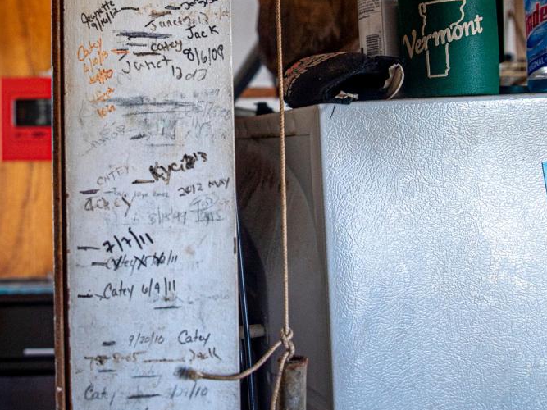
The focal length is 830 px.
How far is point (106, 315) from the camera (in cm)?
134.4
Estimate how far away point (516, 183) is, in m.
1.30
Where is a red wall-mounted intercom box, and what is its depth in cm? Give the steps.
Pixel: (26, 118)
Endpoints: (25, 78), (26, 159)
Apparent span = √((26 − 25)² + (159 − 78)²) = 81 px
Real span ≈ 31.9 cm
Distance from the camera = focal length × real span / apparent span = 830 × 31.9 / 81 = 326.9 cm
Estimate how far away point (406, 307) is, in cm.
127.8
